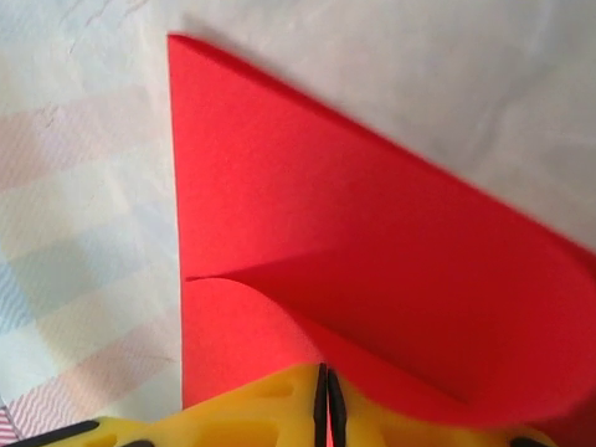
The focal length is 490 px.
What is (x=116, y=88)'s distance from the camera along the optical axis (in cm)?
11.1

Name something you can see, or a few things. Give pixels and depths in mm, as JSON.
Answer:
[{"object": "paper", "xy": [366, 227], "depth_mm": 71}]

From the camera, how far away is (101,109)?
121 millimetres

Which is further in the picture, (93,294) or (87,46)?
(93,294)

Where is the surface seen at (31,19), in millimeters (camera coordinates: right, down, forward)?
(-70, -54, 129)

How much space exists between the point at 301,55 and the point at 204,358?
0.091 metres

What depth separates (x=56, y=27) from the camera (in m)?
0.121

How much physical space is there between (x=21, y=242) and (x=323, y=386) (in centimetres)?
20.1

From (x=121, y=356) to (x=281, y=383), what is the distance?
5.04 inches

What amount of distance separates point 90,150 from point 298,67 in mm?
87

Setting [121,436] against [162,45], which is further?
[121,436]

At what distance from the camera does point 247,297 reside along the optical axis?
0.335 feet

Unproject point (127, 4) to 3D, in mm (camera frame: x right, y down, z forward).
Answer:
(-33, -43, 95)

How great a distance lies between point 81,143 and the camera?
13.7 cm

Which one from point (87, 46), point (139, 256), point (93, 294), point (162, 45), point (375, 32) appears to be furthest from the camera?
point (93, 294)

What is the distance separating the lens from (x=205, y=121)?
0.088m

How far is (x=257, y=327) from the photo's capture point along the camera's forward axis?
105mm

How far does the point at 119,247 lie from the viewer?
0.485 ft
